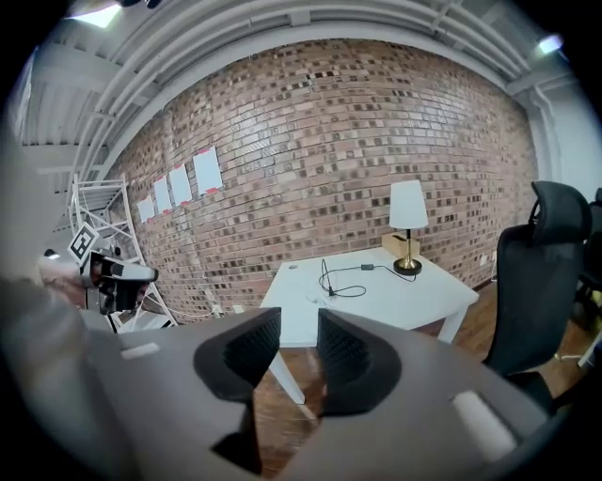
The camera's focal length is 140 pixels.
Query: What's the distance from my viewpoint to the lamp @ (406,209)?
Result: 17.9 in
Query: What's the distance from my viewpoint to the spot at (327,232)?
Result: 34.1 in
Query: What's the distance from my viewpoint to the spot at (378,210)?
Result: 31.5 in
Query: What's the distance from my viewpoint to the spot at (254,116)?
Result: 28.1 in
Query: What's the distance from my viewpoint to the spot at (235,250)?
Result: 37.9 in
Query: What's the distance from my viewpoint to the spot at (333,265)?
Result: 29.9 in
